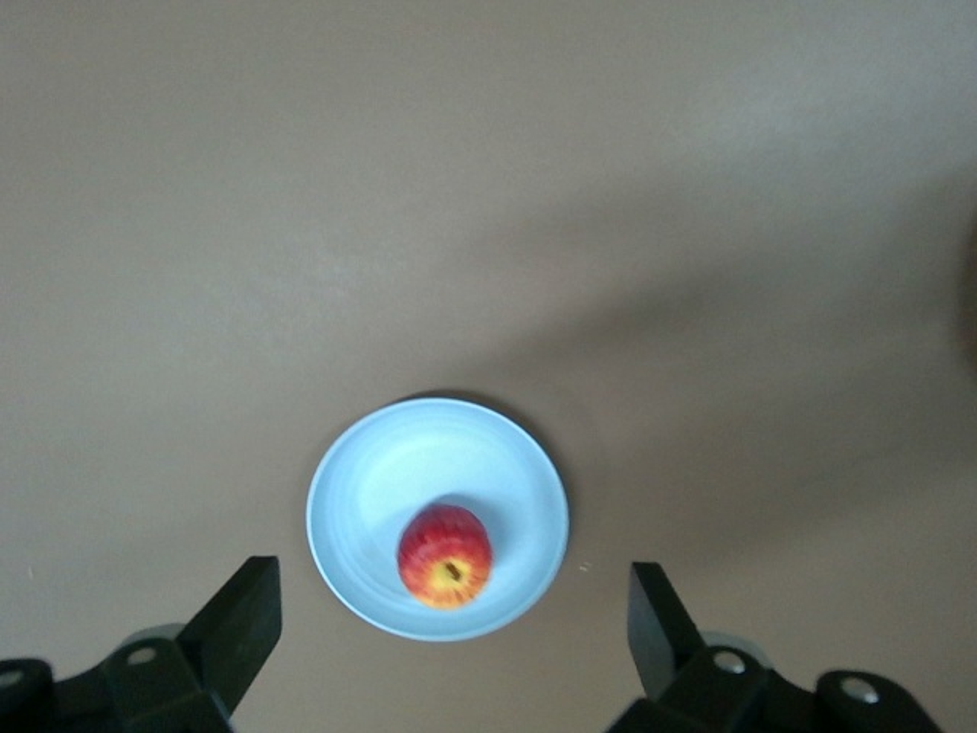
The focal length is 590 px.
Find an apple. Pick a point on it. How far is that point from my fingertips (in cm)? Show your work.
Where the fingertips would meet: pixel (456, 596), depth ≈ 16.4 cm
Apple: pixel (444, 558), depth ≈ 41.8 cm
Ahead = object depth - fingertip depth = 41.8 - 16.4 = 25.4 cm
Right of the fingertips ≈ -2.4 cm
Down from the fingertips ≈ 6.8 cm
Total distance = √(ahead² + right² + down²) = √(25.4² + (-2.4)² + 6.8²) = 26.4 cm
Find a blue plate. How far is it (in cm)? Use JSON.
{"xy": [383, 489], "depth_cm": 46.8}
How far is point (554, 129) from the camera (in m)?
0.42
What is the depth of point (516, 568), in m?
0.48
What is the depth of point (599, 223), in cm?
43.7
